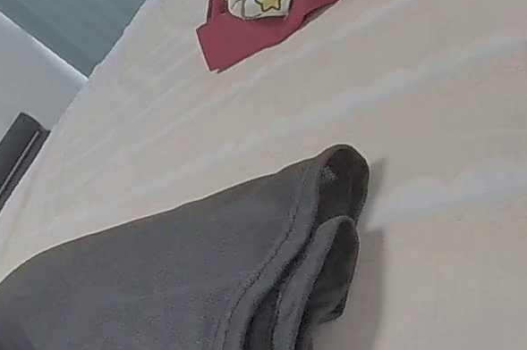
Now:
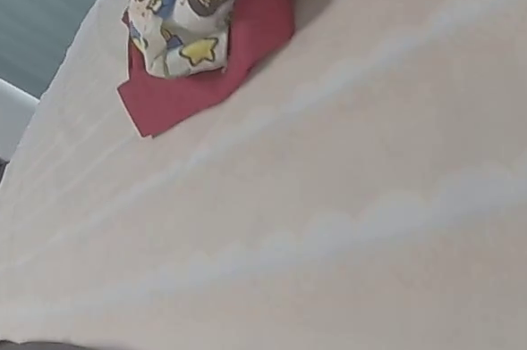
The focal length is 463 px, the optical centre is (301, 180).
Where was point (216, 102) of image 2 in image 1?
[275, 42]
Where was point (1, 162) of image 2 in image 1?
[42, 129]
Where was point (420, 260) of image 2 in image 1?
[407, 103]
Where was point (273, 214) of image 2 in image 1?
[314, 100]
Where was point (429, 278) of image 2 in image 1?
[410, 111]
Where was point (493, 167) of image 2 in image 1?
[456, 52]
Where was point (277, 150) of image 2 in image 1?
[321, 64]
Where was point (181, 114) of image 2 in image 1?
[246, 51]
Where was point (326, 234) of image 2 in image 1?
[349, 102]
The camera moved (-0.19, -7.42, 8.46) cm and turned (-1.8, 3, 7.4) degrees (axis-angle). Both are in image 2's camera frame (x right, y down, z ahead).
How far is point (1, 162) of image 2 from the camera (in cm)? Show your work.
Match in image 1: (42, 129)
Lens distortion: too large to triangulate
Depth ≈ 241.4 cm
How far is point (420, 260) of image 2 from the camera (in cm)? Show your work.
Match in image 1: (407, 103)
Lens distortion: small
Corrected for the turn = (407, 103) rotated by (1.8, -3, -7.4) degrees = (371, 77)
Disparity in y = 77 − 260 = -183 px
Pixels from centre = 77 − 180 = -103 px
Depth = (focal length × move down − pixels from centre × move ahead) ÷ disparity = (463 × (-7.42) − (-103) × 8.46) ÷ (-183) = (-3435.46 − (-871.38)) ÷ (-183) = -2564.08 ÷ (-183) = 14.0 cm
